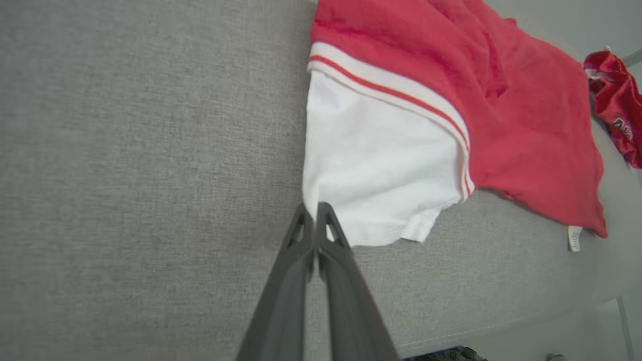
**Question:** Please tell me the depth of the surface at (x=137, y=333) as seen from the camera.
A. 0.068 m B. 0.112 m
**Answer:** B. 0.112 m

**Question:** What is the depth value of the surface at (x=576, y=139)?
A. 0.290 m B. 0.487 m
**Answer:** A. 0.290 m

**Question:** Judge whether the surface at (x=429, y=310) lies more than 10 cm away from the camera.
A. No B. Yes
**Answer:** B. Yes

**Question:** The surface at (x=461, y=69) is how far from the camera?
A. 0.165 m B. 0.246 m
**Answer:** A. 0.165 m

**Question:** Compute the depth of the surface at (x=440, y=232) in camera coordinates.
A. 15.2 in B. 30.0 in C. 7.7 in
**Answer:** C. 7.7 in

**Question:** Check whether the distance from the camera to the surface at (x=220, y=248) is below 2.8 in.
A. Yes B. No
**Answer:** B. No

